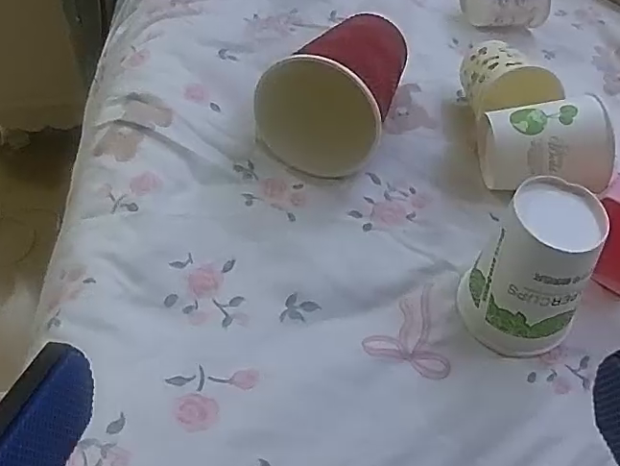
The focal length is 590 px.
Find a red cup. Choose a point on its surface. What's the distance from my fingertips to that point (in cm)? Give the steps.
Where the fingertips would meet: pixel (341, 336), depth: about 13.1 cm
Red cup: pixel (324, 104), depth: about 36.2 cm
Ahead = object depth - fingertip depth = 36.2 - 13.1 = 23.1 cm
Right of the fingertips: about -1.1 cm
Down from the fingertips: about -8.3 cm
Distance = sqrt(ahead^2 + right^2 + down^2) = sqrt(23.1^2 + (-1.1)^2 + (-8.3)^2) = 24.6 cm
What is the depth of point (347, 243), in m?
0.353
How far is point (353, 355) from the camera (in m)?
0.297
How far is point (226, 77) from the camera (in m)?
0.446
